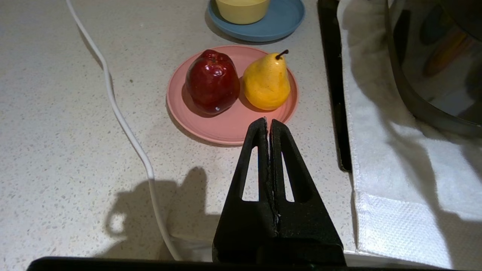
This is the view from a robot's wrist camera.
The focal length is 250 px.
Is the apple seen at x=213, y=87 wider than 20 cm in width?
[A] Yes
[B] No
-> B
To reach the pink plate seen at x=221, y=128, does the white cloth seen at x=417, y=163 need to go left or right, judging by the image?
[A] left
[B] right
-> A
Does the pear seen at x=265, y=76 stay within the width that fits between gripper fingers opened to 10 cm?
[A] No
[B] Yes
-> B
